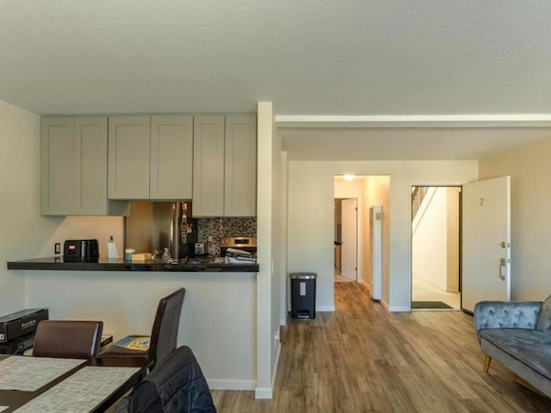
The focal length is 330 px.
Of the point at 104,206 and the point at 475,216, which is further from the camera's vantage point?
the point at 475,216

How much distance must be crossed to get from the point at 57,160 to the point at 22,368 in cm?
205

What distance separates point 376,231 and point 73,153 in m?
4.56

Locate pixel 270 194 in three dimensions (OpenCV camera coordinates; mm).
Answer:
(-40, -95, 2709)

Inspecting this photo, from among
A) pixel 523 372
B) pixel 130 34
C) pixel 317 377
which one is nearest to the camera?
pixel 130 34

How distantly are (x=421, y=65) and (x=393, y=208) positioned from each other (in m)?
3.53

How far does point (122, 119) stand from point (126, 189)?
0.64 meters

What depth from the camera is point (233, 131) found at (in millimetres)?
2973

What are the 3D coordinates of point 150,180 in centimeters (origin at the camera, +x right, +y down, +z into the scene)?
(-114, -24, 302)

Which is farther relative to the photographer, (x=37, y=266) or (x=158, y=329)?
(x=37, y=266)

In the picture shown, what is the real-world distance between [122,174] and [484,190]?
4660 millimetres

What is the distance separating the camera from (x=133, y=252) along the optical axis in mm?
3092

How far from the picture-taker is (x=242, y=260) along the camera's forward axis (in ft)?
9.31

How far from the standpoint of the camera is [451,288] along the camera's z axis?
6.45 metres

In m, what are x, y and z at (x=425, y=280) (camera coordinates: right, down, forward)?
(3.38, 1.66, 7.46)

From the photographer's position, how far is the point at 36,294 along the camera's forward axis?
9.75ft

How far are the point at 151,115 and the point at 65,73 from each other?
0.89 metres

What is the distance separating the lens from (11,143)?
2806 mm

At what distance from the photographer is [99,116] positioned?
120 inches

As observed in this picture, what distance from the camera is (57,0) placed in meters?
1.44

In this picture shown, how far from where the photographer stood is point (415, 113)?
2959 mm

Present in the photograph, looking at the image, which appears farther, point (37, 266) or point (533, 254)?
point (533, 254)

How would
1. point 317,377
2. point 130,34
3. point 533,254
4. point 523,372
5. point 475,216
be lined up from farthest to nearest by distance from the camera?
point 475,216, point 533,254, point 317,377, point 523,372, point 130,34
